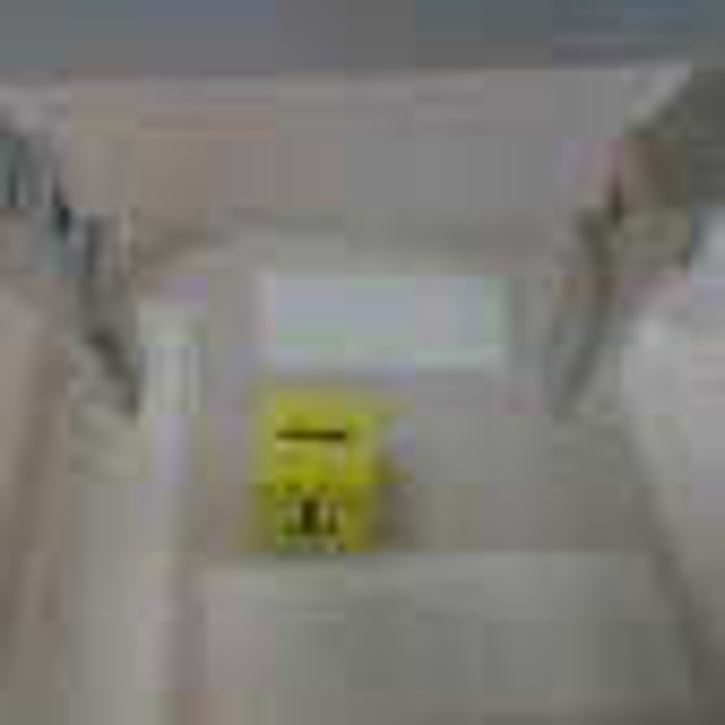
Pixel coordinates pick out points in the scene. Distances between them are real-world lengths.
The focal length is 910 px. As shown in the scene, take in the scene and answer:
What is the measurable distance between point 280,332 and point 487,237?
0.096m

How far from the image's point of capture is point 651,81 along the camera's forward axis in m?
0.324

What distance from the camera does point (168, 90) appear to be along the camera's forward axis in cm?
30.9

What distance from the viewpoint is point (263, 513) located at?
9.83 inches

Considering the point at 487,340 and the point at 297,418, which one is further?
the point at 487,340

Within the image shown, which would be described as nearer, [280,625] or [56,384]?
[280,625]

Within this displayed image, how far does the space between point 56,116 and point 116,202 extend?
0.123 feet

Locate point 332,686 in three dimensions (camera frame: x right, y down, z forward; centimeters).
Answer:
(-1.0, 8.5, 24.0)

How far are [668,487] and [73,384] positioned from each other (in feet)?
0.639

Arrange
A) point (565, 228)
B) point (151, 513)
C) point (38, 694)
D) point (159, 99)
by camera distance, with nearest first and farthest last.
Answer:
point (38, 694)
point (151, 513)
point (159, 99)
point (565, 228)

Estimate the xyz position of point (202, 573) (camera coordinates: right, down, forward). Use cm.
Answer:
(-4.8, 6.0, 25.7)

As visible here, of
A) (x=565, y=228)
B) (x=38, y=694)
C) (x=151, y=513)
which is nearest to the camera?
(x=38, y=694)

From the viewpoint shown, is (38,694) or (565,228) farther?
(565,228)

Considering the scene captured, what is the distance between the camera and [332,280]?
13.51 inches

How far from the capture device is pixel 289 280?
1.117 feet

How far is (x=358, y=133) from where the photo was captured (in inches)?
12.88

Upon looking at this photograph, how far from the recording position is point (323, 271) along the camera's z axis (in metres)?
0.346

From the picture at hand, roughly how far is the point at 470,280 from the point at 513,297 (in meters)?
0.018

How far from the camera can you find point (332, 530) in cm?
25.7

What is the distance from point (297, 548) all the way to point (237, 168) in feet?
0.478

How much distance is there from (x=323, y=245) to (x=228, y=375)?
76 mm

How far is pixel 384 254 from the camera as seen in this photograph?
35.6 cm

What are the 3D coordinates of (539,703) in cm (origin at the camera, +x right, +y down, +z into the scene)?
(4.4, 9.0, 24.2)
